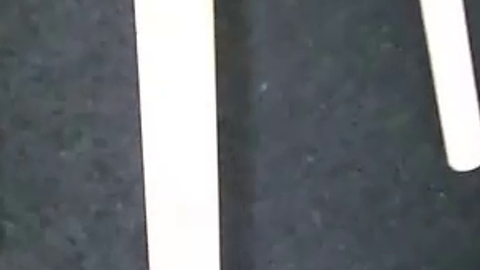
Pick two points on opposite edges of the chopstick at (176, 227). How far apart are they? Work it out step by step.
True size ≈ 1.3 cm
Endpoints: (146, 229), (217, 225)
Apparent size = √((217 − 146)² + (229 − 225)²) = 71 px
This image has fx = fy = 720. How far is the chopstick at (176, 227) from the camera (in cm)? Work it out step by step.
Depth = focal length × true size / apparent size = 720 × 1.3 / 71 = 13.2 cm
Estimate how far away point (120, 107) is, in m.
0.122
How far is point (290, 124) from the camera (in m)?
0.125
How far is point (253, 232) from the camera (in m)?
0.130
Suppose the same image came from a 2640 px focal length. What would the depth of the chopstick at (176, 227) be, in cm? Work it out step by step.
Depth = focal length × true size / apparent size = 2640 × 1.3 / 71 = 48.3 cm
